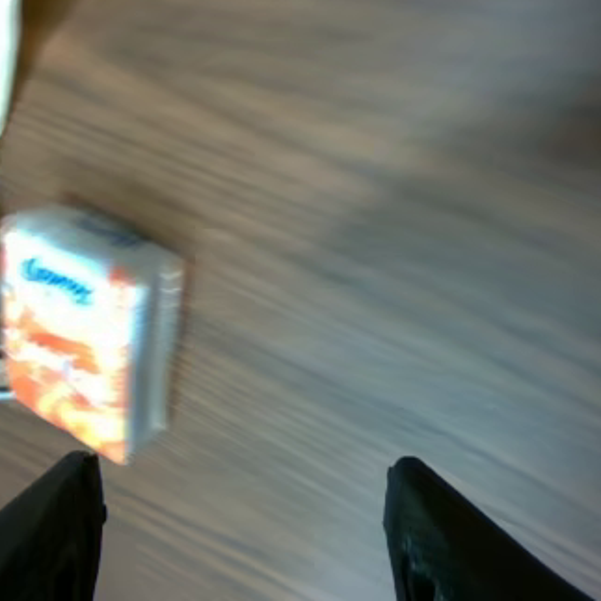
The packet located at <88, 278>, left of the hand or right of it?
Left
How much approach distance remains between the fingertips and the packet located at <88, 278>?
Roughly 0.079 m
